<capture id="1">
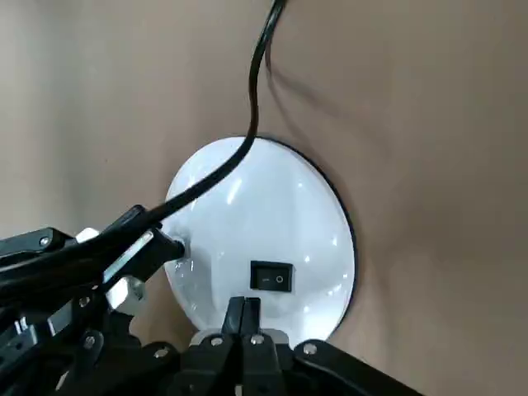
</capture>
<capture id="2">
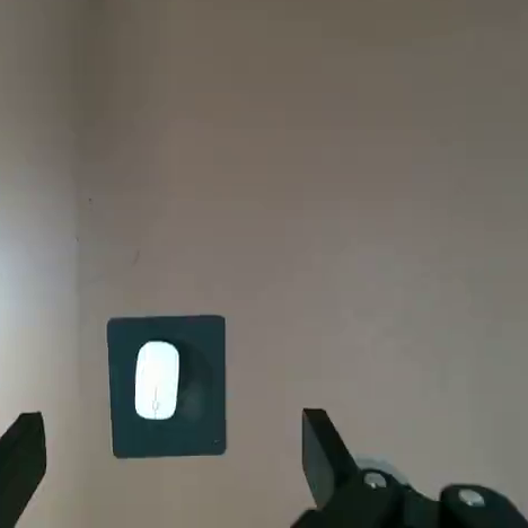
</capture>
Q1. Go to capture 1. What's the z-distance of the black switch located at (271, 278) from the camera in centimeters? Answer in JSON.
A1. {"answer_cm": 18.0}

